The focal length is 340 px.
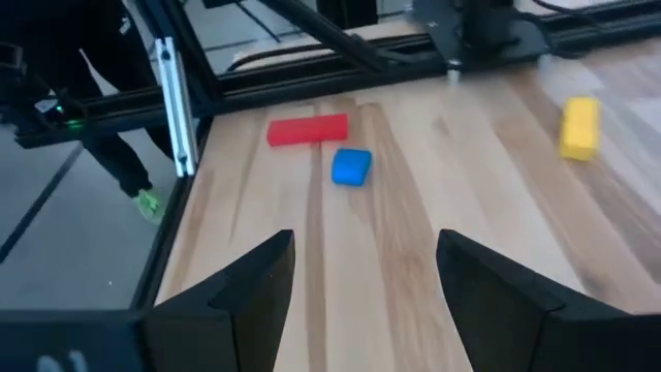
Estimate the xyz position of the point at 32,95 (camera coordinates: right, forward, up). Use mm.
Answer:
(-396, 431, 121)

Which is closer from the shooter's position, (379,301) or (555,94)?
(379,301)

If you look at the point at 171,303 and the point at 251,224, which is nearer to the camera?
the point at 171,303

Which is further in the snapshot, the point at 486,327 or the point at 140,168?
the point at 140,168

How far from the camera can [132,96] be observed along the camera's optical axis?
0.47 m

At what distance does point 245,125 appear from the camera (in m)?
0.42

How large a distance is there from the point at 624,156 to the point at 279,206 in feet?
1.02

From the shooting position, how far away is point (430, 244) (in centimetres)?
26.8

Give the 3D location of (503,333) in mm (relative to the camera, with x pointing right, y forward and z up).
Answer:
(35, 70, -31)

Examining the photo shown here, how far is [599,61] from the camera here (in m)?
0.39

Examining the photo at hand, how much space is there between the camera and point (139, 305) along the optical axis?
0.909 feet

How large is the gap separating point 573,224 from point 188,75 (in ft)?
1.38

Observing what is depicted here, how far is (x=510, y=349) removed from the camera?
0.224ft

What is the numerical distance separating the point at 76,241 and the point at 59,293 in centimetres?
25.8

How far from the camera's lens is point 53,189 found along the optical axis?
1.76 metres

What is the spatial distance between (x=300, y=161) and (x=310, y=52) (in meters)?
0.23

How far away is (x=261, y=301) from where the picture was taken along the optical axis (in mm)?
73

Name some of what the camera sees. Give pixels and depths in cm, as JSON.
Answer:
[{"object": "red bar", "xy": [307, 129], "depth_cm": 37.4}]
